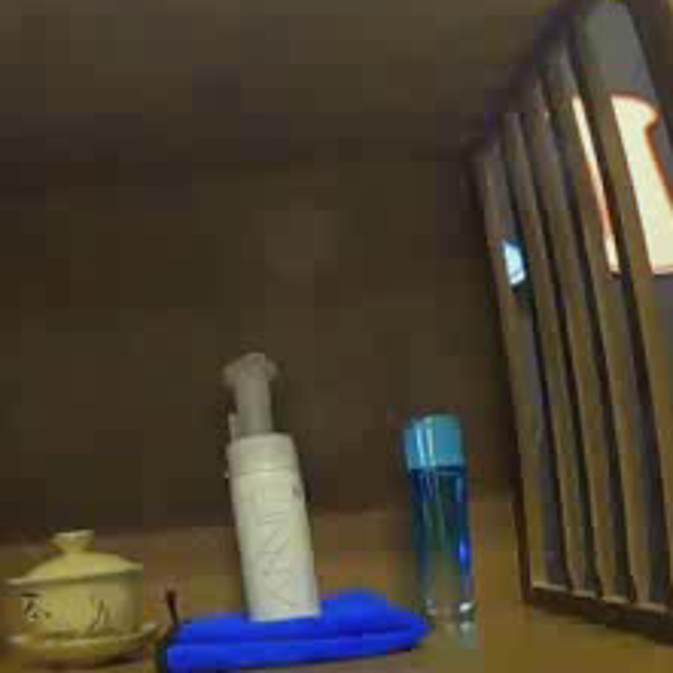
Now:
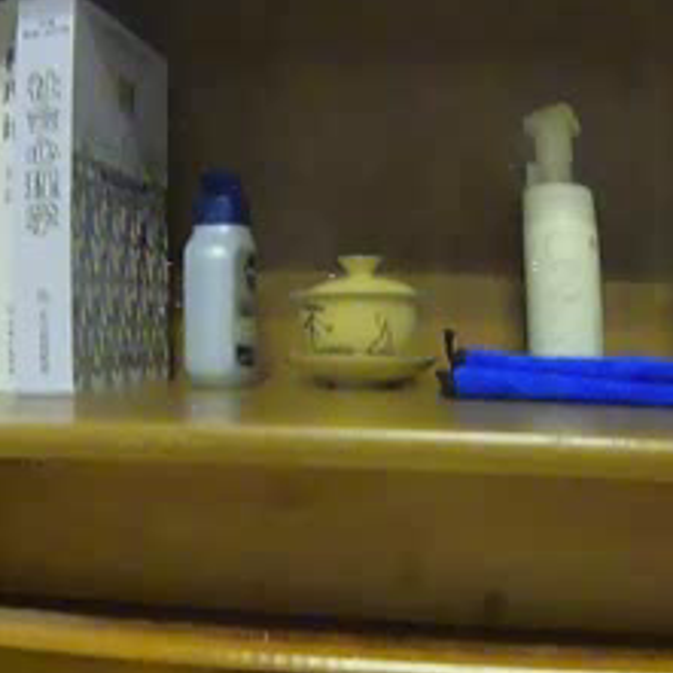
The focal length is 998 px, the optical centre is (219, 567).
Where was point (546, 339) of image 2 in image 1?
[261, 594]
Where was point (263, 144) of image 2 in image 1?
out of view
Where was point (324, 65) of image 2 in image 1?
[24, 323]
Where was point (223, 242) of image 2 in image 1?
out of view
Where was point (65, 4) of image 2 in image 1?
out of view
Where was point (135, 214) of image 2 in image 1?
out of view
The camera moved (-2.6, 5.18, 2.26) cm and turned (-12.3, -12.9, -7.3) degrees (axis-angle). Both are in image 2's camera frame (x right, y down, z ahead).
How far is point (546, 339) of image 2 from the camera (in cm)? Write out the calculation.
Match in image 1: (261, 594)
Lens distortion: too large to triangulate
Depth by eye: about 53.6 cm
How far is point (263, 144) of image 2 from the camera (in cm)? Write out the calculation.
Match in image 1: out of view, so can't triangulate
Depth by eye: about 62.0 cm
